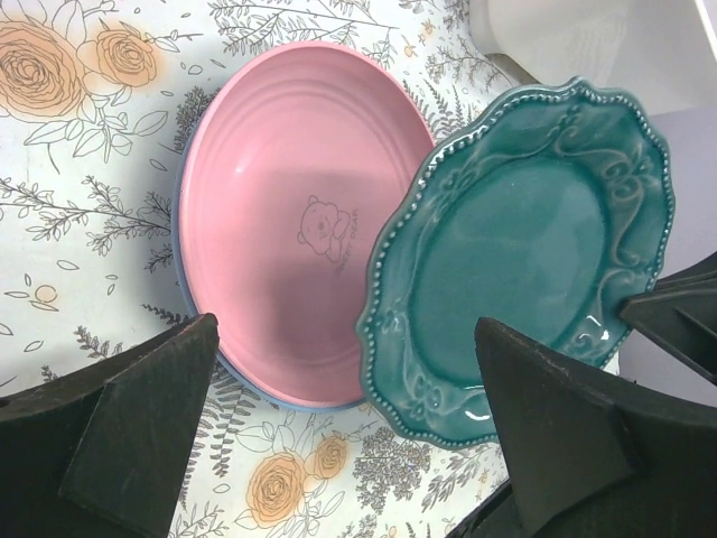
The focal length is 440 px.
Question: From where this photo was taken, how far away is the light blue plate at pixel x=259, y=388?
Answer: 20.9 cm

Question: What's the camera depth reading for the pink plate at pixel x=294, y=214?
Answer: 24.9 cm

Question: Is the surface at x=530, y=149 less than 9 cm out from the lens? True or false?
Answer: false

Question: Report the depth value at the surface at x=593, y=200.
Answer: 24.1 cm

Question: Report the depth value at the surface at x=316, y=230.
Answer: 26.0 cm

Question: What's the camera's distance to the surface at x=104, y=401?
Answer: 8.3 cm

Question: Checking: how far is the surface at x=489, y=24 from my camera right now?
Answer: 40.3 cm

